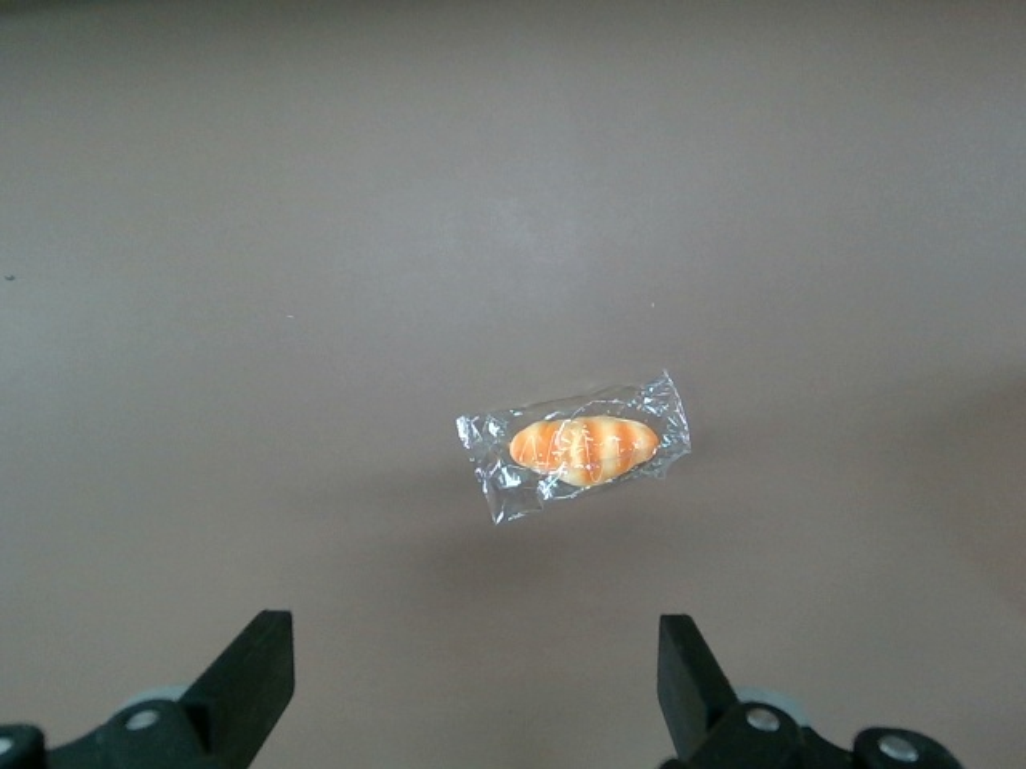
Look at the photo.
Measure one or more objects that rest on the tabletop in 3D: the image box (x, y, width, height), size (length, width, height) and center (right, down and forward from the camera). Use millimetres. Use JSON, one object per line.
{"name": "plastic wrapped bread", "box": [457, 372, 234, 152], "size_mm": [204, 102, 30], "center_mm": [61, 57, 569]}

